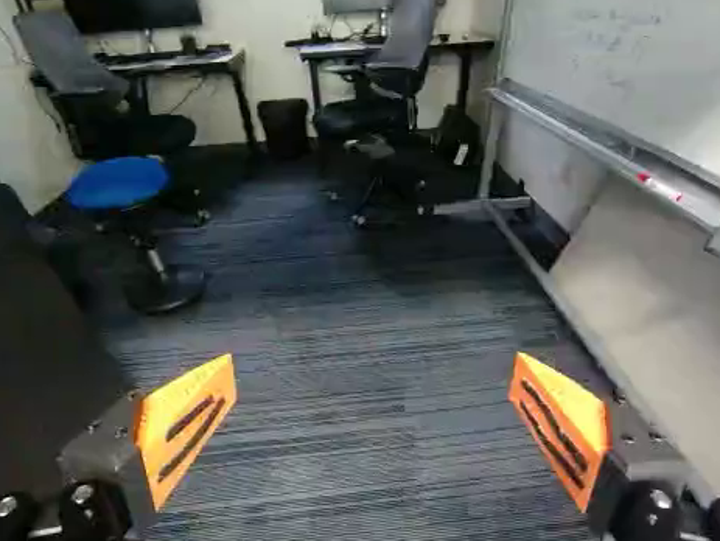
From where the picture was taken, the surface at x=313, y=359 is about 51.0 inches away.
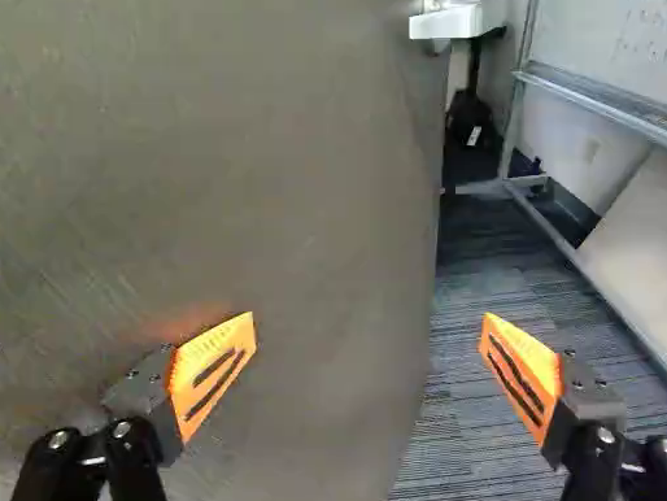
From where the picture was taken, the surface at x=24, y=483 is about 3.6 inches away.
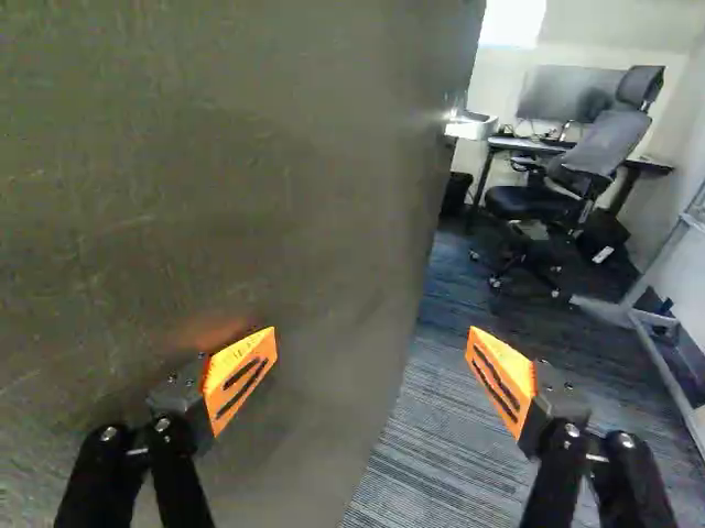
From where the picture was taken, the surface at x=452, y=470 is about 33.6 inches away.
